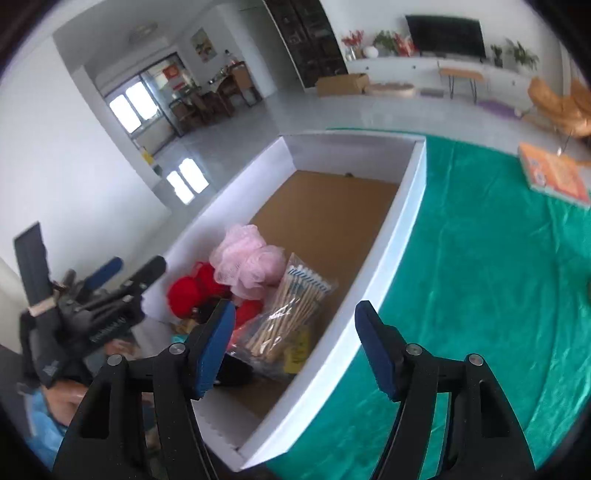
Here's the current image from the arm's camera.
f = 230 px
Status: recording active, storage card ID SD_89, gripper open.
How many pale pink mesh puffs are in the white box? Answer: There is one pale pink mesh puff in the box.
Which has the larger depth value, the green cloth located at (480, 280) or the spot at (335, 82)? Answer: That's the spot at (335, 82).
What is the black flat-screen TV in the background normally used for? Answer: Watching shows and films
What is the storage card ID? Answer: The storage card ID is SD_89.
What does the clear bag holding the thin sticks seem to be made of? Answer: Clear plastic
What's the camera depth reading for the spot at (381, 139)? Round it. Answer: That's 0.32m.
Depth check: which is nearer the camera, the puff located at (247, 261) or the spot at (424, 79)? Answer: The puff located at (247, 261) is nearer the lens.
